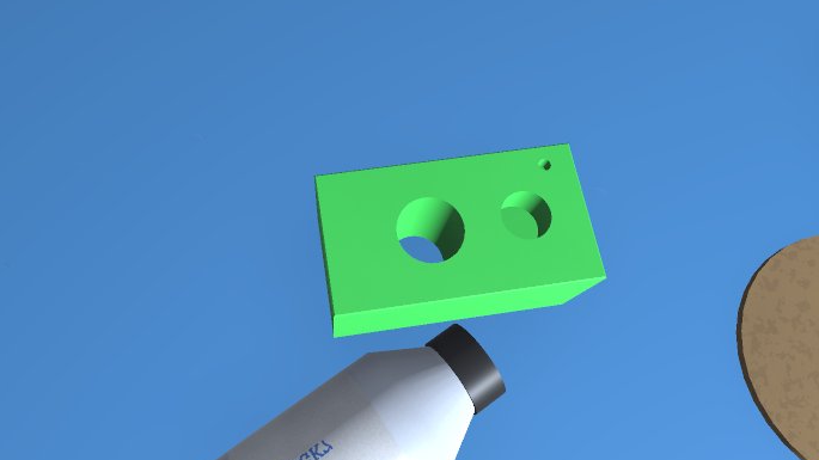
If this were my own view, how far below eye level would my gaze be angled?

About 72 degrees.

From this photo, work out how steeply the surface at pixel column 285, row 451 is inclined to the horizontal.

About 32 degrees.

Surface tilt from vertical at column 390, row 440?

About 82 degrees.

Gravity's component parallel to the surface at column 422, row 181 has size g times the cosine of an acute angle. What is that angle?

About 90 degrees.

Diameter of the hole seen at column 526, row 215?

About 2 cm.

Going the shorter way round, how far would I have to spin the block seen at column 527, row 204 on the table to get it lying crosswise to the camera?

About 10 degrees.

